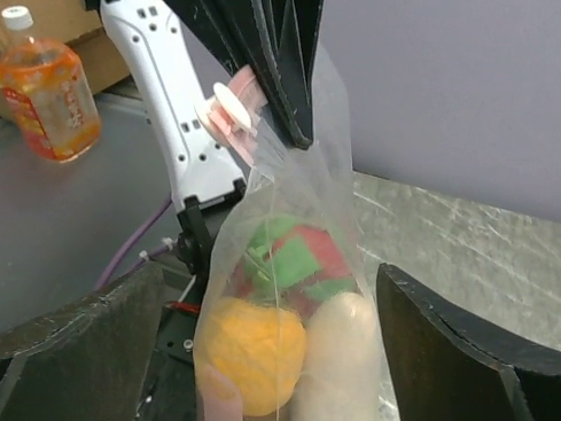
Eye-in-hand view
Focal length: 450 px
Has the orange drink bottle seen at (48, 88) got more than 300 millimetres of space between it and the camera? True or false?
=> True
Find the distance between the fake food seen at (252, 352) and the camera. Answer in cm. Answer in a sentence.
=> The range from the camera to the fake food seen at (252, 352) is 21.6 centimetres.
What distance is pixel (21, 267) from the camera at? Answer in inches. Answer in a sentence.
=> The camera sees pixel (21, 267) at a depth of 21.1 inches.
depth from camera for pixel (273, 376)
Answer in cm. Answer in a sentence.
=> Looking through the camera, pixel (273, 376) is about 21.8 centimetres away.
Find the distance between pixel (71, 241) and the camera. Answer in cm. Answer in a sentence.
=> The z-distance from the camera to pixel (71, 241) is 56.4 centimetres.
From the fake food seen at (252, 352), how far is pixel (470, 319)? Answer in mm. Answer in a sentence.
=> The distance of the fake food seen at (252, 352) from pixel (470, 319) is about 139 millimetres.
